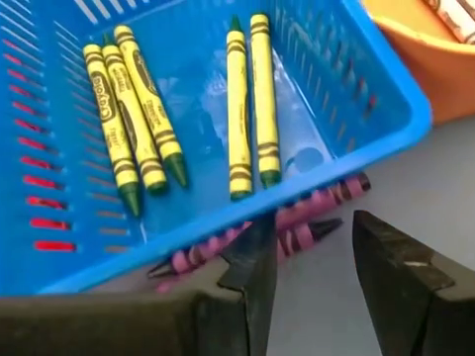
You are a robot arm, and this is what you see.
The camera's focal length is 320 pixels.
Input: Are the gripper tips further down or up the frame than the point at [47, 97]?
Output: The gripper tips are further down in the frame.
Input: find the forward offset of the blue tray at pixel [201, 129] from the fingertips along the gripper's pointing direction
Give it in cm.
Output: About 4.5 cm.
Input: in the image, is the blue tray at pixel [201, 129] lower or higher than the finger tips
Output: In the image, the blue tray at pixel [201, 129] appears higher than the finger tips.
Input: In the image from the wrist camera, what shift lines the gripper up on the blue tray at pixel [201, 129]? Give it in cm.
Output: 4.7 cm left and 2.6 cm up should do it.
